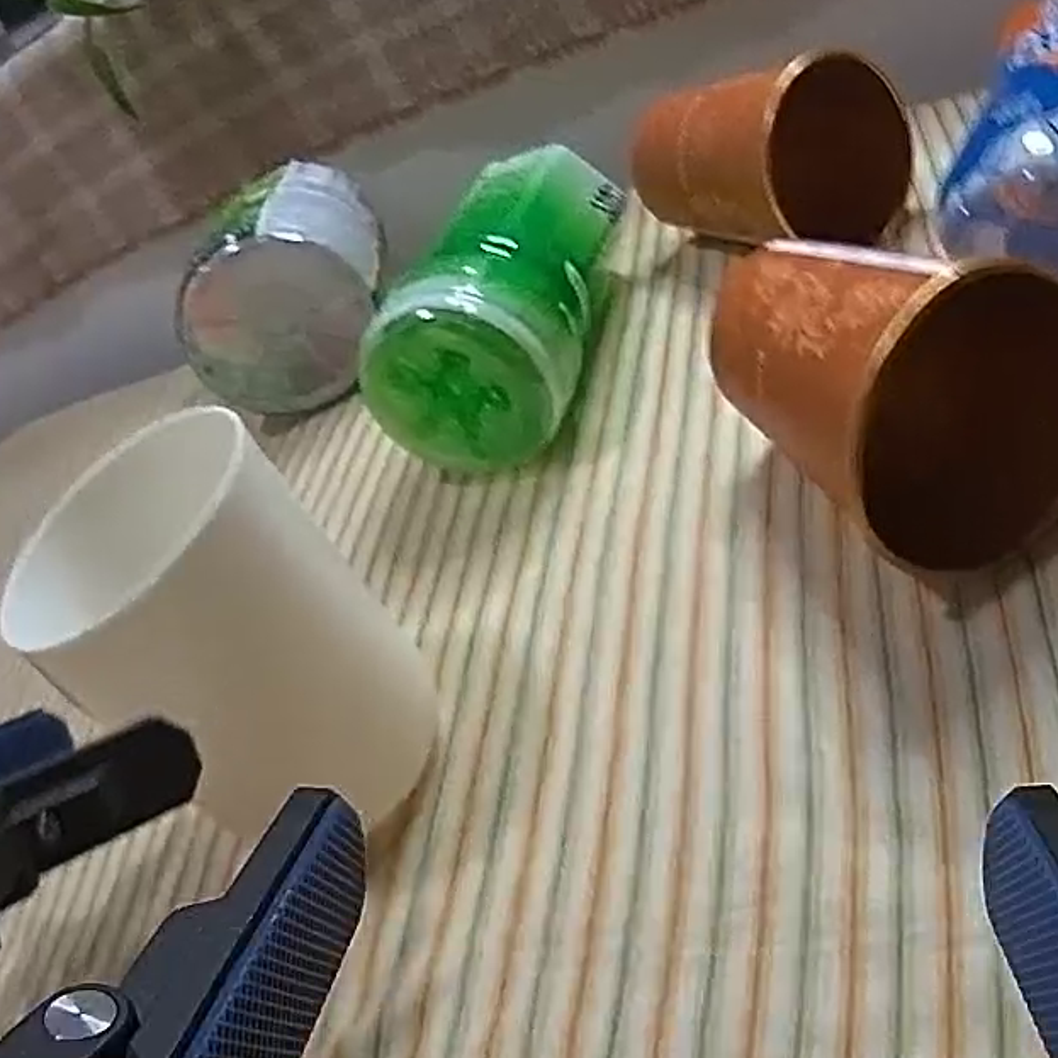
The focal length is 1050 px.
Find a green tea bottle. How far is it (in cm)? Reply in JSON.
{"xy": [483, 335], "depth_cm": 29.8}
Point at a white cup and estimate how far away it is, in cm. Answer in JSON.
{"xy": [180, 588], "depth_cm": 19.1}
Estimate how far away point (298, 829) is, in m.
0.102
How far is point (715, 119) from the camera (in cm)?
33.1
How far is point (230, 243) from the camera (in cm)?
36.3
